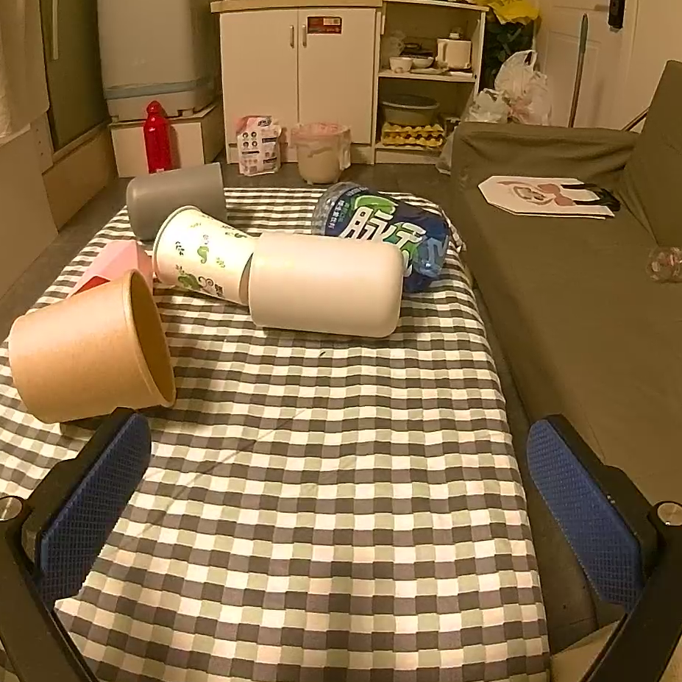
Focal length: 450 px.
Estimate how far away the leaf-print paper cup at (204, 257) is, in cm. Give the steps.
Actual size ~ 6.1 cm
Opposite edges: (196, 291), (214, 218)
Size in pixels = sqrt((214 - 196)**2 + (291 - 218)**2) = 75 px
Distance = focal length * actual size / size in pixels = 450 * 6.1 / 75 = 36.6 cm
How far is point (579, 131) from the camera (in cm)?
112.6
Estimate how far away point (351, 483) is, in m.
0.23
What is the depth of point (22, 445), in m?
0.23
